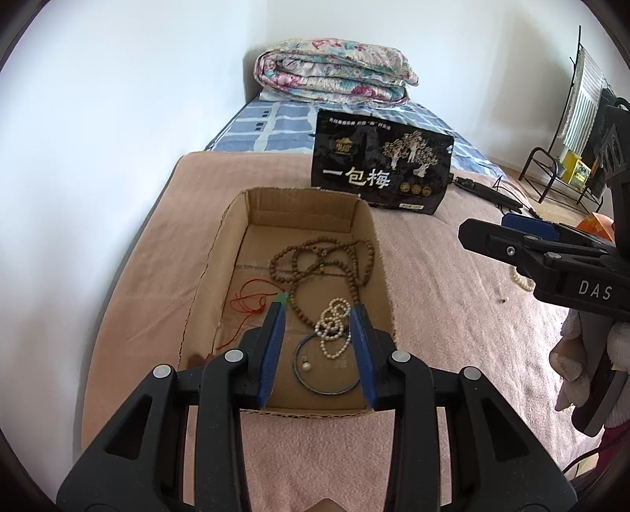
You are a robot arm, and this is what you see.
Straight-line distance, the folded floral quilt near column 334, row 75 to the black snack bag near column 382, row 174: 32 inches.
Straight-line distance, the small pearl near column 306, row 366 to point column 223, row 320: 4 inches.
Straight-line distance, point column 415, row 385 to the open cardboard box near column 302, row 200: 11 inches.
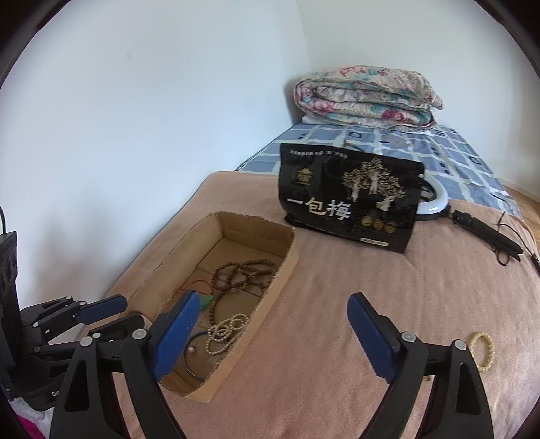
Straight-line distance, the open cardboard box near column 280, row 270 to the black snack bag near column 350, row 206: 6 inches.
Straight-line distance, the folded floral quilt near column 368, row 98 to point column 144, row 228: 40 inches.
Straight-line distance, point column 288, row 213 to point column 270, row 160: 14 inches.
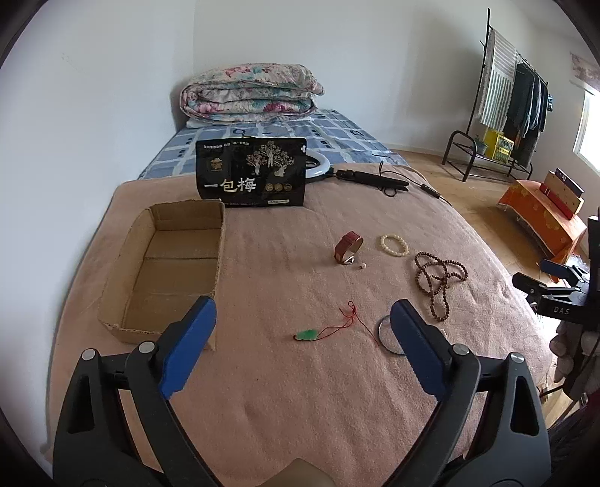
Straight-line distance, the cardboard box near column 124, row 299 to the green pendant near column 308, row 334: 11 inches.
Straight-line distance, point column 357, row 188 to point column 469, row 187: 62 inches.
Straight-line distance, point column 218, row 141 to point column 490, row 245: 55 inches.
